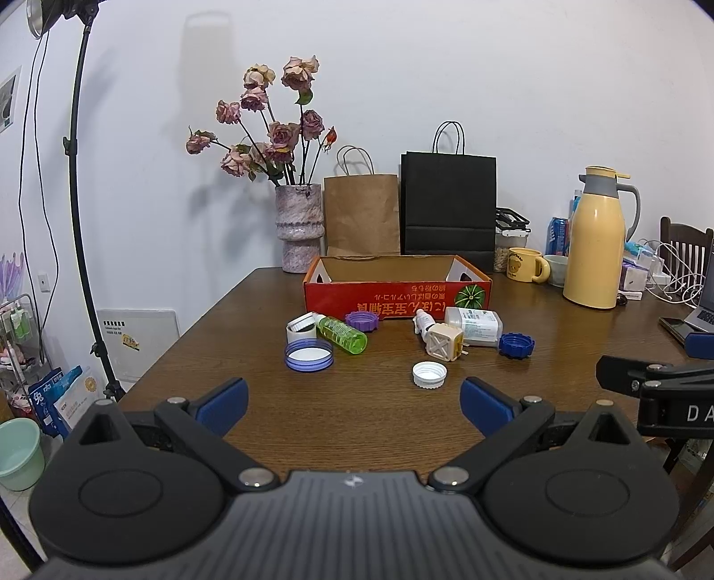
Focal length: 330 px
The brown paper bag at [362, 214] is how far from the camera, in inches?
I'd say 35.1 inches.

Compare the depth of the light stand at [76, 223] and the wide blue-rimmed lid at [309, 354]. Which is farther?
The light stand is more distant.

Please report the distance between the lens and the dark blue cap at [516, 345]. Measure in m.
Maybe 0.444 metres.

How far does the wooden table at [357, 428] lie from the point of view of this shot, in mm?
Estimated at 316 millimetres.

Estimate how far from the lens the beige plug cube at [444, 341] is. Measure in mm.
That's 431 millimetres.

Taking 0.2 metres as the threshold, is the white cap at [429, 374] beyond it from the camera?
yes

